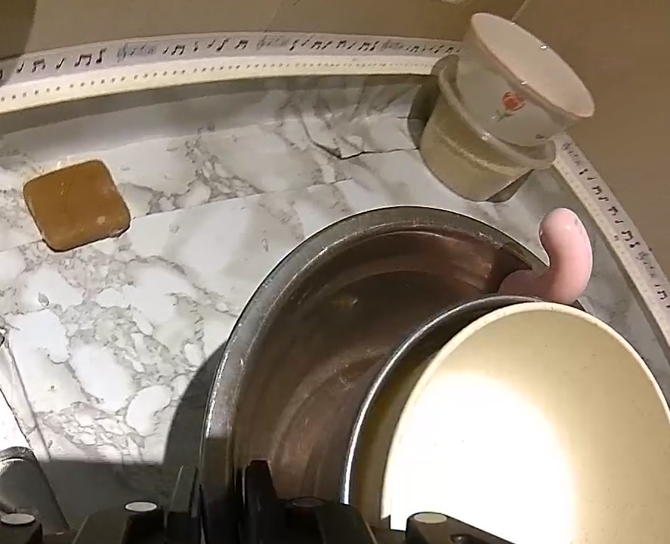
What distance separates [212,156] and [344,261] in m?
0.213

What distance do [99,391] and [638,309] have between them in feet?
1.367

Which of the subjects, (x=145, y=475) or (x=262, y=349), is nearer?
(x=262, y=349)

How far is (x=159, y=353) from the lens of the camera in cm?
27.1

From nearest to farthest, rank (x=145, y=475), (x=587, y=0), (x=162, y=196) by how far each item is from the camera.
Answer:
(x=145, y=475), (x=162, y=196), (x=587, y=0)

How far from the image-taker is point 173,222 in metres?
0.319

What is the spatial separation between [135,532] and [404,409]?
0.064m

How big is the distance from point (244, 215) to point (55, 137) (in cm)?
12.4

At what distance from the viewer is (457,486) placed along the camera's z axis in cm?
16.6

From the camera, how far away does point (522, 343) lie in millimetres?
166

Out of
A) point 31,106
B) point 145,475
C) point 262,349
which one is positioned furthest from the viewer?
point 31,106

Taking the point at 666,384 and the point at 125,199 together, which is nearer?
the point at 125,199

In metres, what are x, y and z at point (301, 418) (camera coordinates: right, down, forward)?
(-0.010, 0.046, 0.174)

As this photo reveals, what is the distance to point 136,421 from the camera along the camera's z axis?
0.246 meters

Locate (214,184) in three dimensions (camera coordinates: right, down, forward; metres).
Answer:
(-0.075, -0.056, 0.349)

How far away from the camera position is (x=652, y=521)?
0.487 feet

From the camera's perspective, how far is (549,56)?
1.376 feet

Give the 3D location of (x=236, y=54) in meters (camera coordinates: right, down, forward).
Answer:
(-0.057, -0.140, 0.338)

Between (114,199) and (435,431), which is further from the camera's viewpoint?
(114,199)

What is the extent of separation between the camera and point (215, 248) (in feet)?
1.055

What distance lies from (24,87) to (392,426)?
257 mm

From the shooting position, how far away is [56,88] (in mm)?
266

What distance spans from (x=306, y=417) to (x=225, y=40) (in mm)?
248
